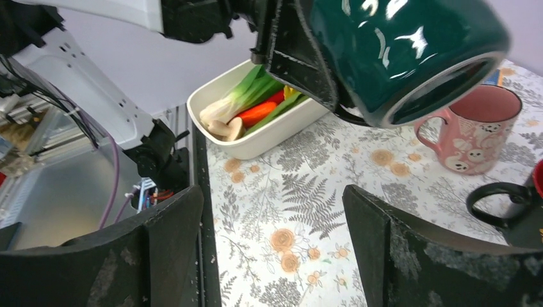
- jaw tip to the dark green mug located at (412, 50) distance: 0.10 meters.
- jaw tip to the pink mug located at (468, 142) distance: 0.38 meters.
